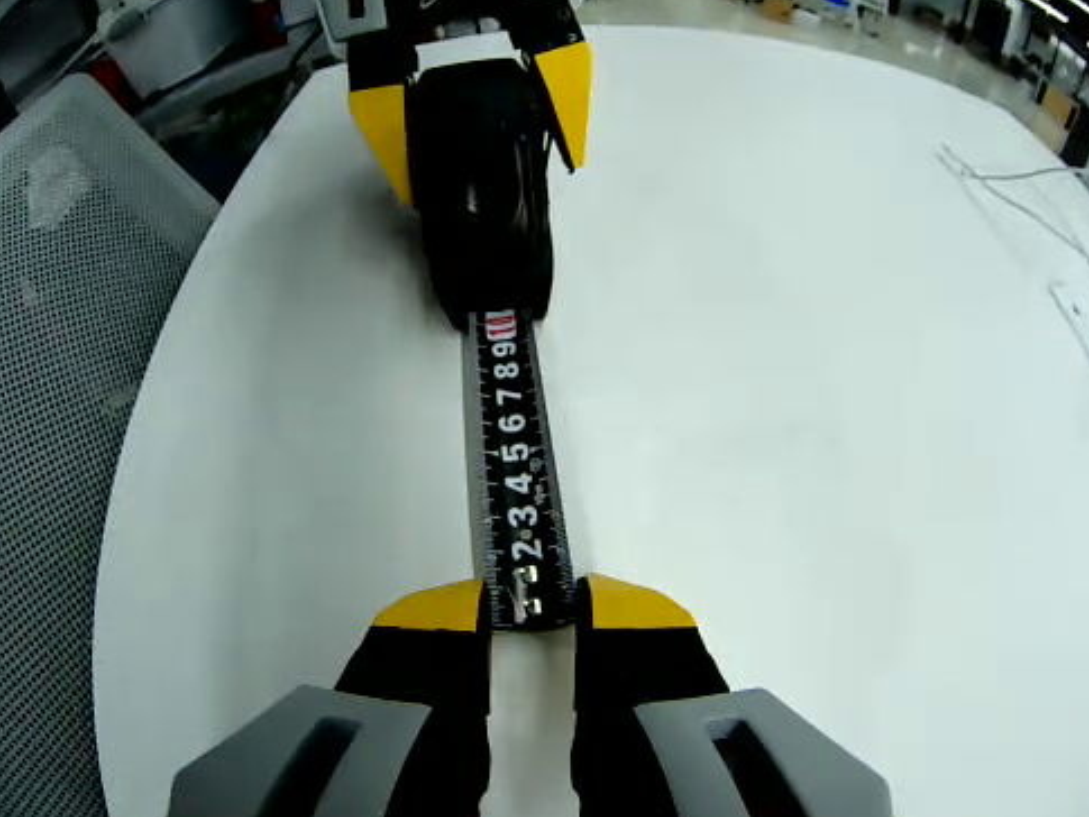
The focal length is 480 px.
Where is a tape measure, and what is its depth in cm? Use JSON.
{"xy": [526, 571], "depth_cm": 11.3}
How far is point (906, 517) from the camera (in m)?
0.12
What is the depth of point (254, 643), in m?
0.11
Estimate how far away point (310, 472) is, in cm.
14.7
